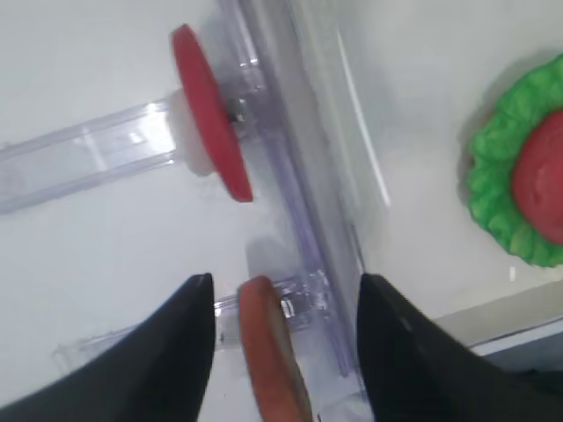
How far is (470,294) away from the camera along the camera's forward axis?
0.29 m

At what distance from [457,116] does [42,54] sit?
22.7 centimetres

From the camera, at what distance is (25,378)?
276 millimetres

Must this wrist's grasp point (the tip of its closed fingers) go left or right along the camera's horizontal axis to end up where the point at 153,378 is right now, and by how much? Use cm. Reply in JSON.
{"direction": "left", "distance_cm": 2.2}

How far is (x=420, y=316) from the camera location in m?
0.09

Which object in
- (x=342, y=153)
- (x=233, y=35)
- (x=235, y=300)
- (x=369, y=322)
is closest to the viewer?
(x=369, y=322)

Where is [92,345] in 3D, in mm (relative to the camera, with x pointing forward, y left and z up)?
(274, 120, -97)

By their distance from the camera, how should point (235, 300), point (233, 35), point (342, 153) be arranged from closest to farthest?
1. point (233, 35)
2. point (342, 153)
3. point (235, 300)

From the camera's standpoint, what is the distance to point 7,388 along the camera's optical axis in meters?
0.28

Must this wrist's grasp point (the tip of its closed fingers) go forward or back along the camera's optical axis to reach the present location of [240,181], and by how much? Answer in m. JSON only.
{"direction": "forward", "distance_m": 0.053}

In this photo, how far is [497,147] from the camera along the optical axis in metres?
0.24

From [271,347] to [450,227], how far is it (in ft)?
0.48

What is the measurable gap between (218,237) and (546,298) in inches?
8.77

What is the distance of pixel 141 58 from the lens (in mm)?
226

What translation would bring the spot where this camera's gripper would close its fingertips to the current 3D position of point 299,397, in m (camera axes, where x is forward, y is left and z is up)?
(0.069, -0.006, -0.063)

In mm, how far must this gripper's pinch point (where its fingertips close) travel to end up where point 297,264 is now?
152

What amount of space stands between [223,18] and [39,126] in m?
0.11

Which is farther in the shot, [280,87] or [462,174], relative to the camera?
[462,174]

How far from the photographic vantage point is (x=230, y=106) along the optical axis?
0.24 metres

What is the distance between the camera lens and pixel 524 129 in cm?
23.6

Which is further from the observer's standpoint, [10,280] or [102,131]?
[10,280]

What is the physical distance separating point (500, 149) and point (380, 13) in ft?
0.32

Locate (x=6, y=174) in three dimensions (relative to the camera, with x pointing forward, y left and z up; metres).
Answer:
(0.237, 0.151, 0.009)

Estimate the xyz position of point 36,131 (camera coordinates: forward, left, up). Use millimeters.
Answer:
(232, 131, 32)

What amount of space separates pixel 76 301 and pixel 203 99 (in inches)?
6.90

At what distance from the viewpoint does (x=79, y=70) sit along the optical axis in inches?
8.86

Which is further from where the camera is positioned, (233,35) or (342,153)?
(342,153)
